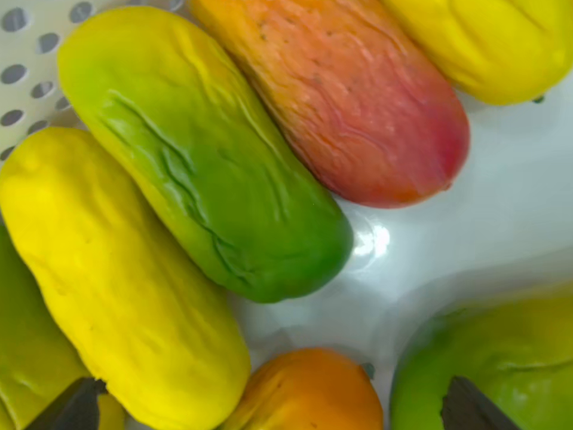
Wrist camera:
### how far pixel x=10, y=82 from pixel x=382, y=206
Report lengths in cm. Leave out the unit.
13.5

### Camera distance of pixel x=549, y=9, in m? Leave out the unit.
0.125

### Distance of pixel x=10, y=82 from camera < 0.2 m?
Yep.

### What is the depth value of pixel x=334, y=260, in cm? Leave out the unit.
14.7

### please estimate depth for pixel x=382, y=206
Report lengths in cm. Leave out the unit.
14.7

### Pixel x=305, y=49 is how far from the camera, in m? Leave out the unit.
0.129

